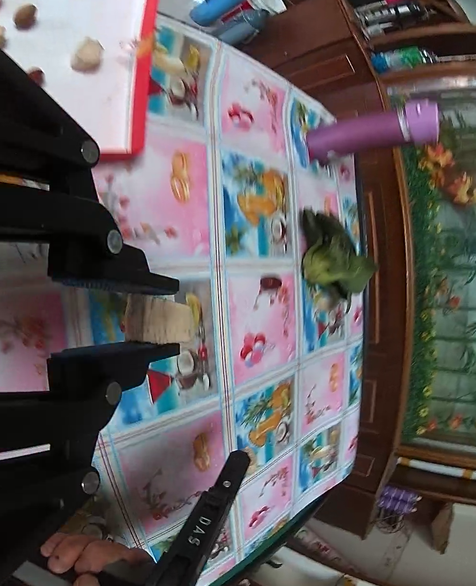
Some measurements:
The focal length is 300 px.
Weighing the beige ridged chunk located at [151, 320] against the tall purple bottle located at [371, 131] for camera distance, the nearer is the beige ridged chunk.
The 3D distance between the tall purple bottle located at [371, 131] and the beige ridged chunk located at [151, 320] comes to 426mm.
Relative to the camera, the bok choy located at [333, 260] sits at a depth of 374mm.
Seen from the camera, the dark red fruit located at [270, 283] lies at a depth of 355mm.
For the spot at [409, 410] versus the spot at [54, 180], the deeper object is the spot at [409, 410].
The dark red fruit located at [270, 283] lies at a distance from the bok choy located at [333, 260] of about 94mm.
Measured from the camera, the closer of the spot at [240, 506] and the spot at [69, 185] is the spot at [69, 185].
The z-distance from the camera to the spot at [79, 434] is 62mm.
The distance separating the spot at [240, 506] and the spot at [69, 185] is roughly 427mm.
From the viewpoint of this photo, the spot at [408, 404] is 1147mm away.
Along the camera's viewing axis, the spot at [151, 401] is 248mm out.
